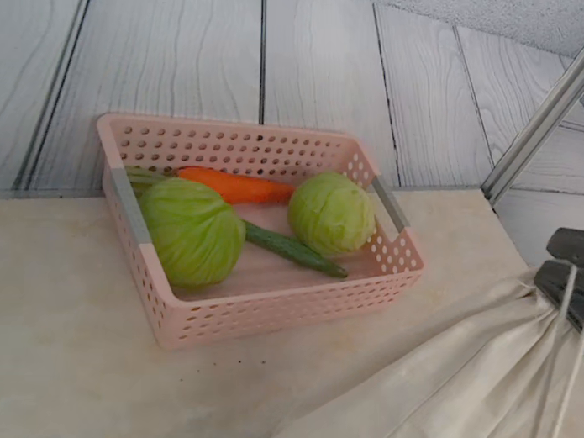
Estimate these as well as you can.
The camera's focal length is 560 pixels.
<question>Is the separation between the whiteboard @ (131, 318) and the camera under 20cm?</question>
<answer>not visible</answer>
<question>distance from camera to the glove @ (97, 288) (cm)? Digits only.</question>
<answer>glove not visible</answer>
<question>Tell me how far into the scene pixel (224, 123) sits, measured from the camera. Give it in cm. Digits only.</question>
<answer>63.3</answer>
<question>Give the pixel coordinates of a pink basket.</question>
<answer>(276, 314)</answer>
